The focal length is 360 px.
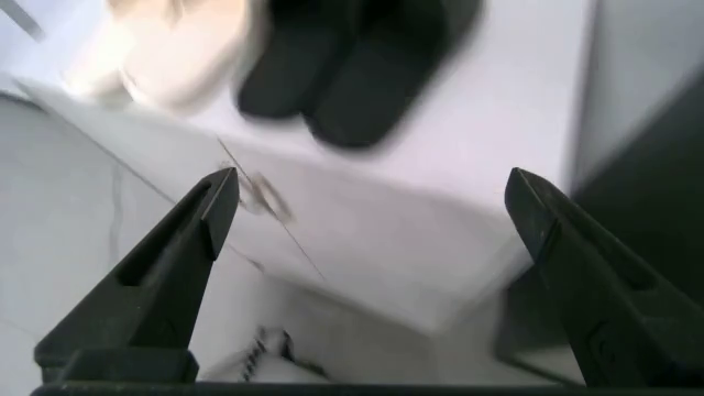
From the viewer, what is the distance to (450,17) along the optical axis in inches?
13.28

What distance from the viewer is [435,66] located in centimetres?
33.3

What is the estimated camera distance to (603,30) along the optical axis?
45.2cm

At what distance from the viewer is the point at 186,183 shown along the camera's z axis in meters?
0.534

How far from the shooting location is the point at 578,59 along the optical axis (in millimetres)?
352

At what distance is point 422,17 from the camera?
0.339m

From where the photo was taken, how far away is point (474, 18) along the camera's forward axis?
365mm
